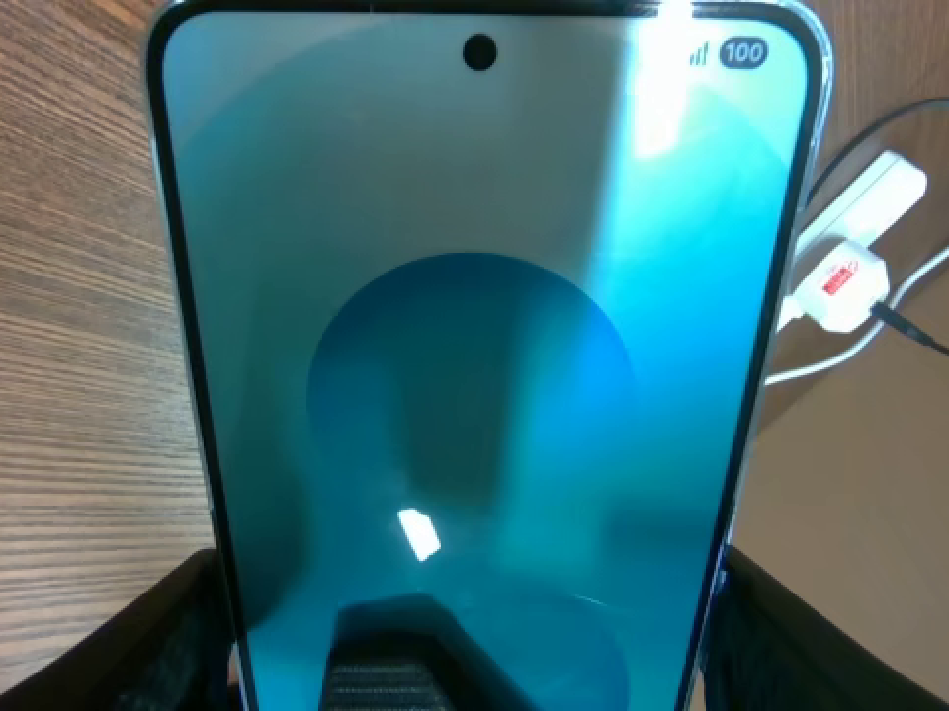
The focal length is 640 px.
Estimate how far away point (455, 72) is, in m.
0.069
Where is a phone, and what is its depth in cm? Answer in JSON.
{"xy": [485, 180], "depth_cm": 7.4}
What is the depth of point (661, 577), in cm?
8.9
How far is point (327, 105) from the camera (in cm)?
7.1
